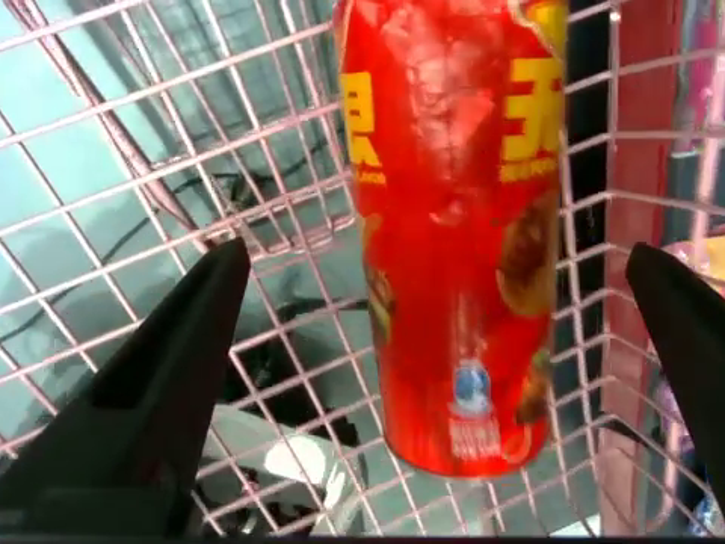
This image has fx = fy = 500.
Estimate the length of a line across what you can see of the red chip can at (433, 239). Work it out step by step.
True size ~ 5.8 cm
Opposite edges: (363, 239), (559, 239)
Size in pixels = 559 - 363 = 196 px
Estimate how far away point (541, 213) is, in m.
0.14
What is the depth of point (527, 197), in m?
0.13
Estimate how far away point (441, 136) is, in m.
0.12
